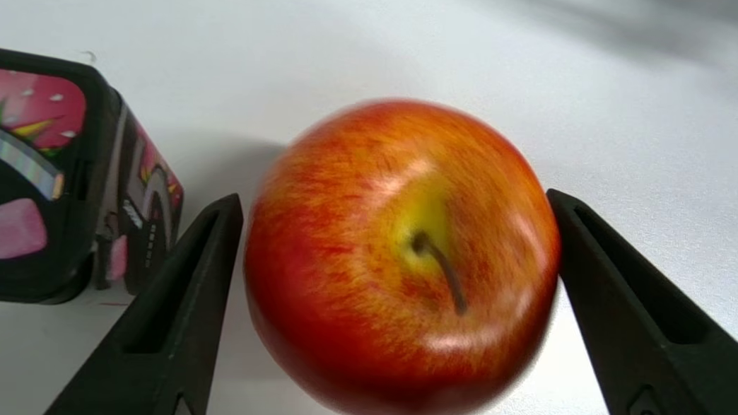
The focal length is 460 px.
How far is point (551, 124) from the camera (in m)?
0.187
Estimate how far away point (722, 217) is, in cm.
19.4
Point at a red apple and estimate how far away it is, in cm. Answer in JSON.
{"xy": [399, 266], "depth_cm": 9.3}
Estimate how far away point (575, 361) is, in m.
0.171
